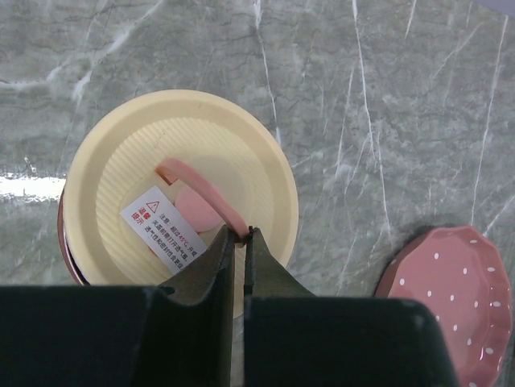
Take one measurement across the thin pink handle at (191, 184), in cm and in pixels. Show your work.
True span ≈ 5.1 cm
Endpoints: (161, 161), (248, 227)
Span in the image = √((248 − 161)² + (227 − 161)²) = 109 px
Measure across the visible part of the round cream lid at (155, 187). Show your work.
True span ≈ 11.5 cm
Endpoints: (63, 201), (289, 168)
Span in the image = √((289 − 63)² + (201 − 168)²) = 228 px
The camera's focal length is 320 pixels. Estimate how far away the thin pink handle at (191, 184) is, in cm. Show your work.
Depth = focal length × true span / span in the image = 320 × 5.1 / 109 = 15.0 cm
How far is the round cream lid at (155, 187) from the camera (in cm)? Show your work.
Depth = focal length × true span / span in the image = 320 × 11.5 / 228 = 16.1 cm
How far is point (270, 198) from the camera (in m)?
0.180
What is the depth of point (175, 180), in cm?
15.0
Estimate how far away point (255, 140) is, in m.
0.175
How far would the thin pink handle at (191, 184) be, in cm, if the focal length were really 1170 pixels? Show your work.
Depth = focal length × true span / span in the image = 1170 × 5.1 / 109 = 54.7 cm
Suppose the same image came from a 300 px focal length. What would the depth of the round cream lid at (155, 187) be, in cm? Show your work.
Depth = focal length × true span / span in the image = 300 × 11.5 / 228 = 15.1 cm
